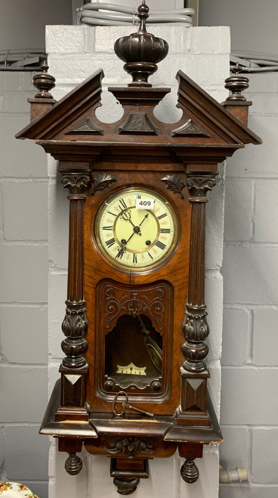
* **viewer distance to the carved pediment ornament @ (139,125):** 3.9 feet
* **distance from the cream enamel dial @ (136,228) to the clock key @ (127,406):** 1.3 feet
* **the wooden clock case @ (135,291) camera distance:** 4.1 feet
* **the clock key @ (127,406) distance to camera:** 4.1 feet
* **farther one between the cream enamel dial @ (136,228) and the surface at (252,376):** The surface at (252,376)
